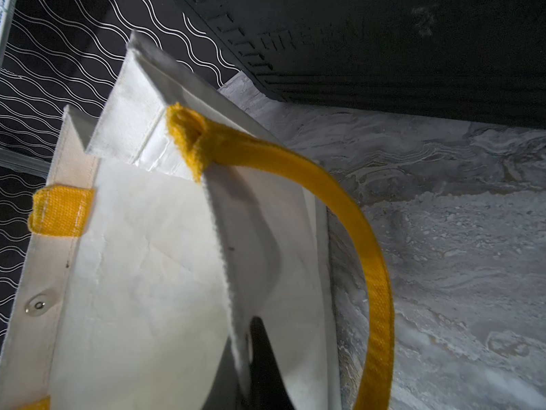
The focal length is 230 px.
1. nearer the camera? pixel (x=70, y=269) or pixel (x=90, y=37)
pixel (x=70, y=269)
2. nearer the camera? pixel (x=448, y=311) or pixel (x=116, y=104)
pixel (x=116, y=104)
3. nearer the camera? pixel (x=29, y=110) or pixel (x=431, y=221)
pixel (x=431, y=221)
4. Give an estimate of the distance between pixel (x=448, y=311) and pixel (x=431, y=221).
approximately 7 cm
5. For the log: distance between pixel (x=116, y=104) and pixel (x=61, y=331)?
approximately 21 cm
